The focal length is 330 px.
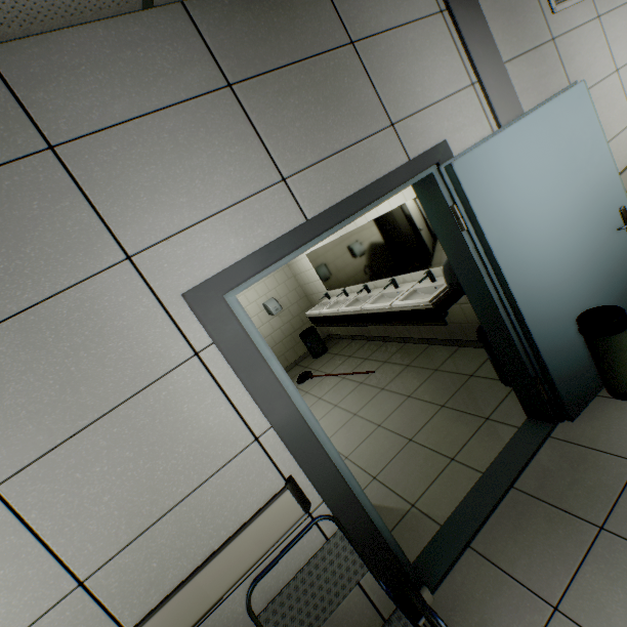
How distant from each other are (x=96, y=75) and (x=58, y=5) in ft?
0.70

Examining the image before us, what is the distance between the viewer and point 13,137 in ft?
3.94

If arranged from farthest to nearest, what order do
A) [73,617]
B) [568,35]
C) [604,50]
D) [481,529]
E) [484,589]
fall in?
[604,50] → [568,35] → [481,529] → [484,589] → [73,617]

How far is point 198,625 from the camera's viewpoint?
1.40 m

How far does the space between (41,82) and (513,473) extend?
10.9 feet

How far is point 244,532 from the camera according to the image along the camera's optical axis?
1.45m

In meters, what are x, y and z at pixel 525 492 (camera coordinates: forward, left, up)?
(2.17, -1.38, -1.17)

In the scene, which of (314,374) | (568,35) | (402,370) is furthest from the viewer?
(314,374)

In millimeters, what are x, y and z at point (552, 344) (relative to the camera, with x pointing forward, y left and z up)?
(2314, -1665, -218)

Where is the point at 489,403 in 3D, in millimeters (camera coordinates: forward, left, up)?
(3036, -1608, -822)

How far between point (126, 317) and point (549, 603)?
241 cm

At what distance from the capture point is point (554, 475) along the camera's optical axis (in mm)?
2161

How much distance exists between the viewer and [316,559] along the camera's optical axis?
1.56 m

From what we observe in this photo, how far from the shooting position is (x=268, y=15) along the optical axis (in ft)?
5.39

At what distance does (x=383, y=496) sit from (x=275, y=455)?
5.35 ft

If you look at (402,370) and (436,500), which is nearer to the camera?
(436,500)

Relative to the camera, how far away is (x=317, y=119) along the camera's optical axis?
1.73m

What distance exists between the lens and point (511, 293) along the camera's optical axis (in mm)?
2178

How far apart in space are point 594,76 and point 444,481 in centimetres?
366

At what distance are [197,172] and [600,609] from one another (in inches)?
107

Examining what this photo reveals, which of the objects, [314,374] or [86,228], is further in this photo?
[314,374]

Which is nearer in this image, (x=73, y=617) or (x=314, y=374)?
(x=73, y=617)

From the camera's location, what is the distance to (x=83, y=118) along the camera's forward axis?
4.25 feet
